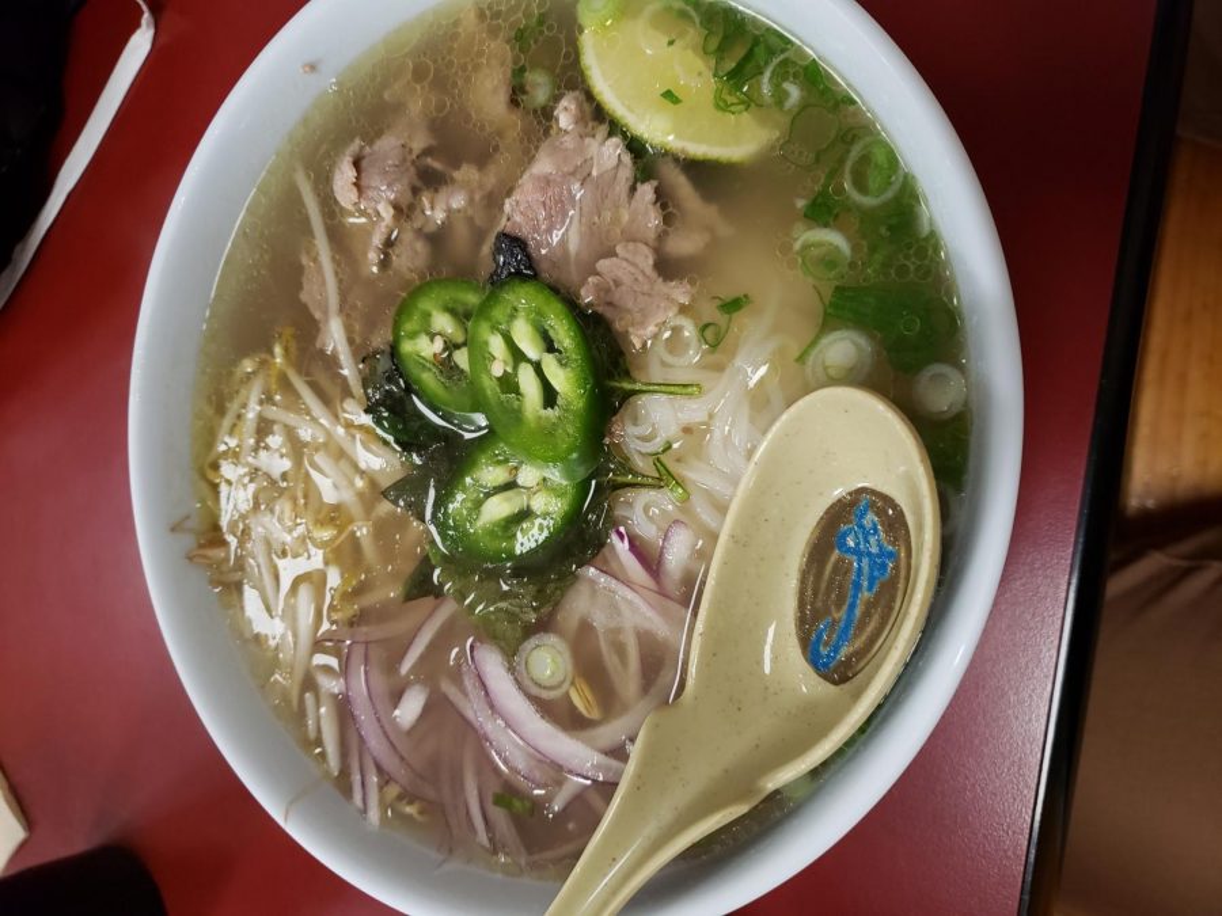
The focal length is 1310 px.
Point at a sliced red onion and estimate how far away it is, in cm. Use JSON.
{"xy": [378, 726], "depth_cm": 31.1}
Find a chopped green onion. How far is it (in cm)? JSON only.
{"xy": [899, 320], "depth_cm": 28.1}
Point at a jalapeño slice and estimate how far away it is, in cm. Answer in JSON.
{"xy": [538, 377], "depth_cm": 28.5}
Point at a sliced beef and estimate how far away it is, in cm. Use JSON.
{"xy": [580, 200], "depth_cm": 30.2}
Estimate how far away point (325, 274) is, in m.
0.319
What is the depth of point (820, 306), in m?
0.295
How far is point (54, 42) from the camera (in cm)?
36.1
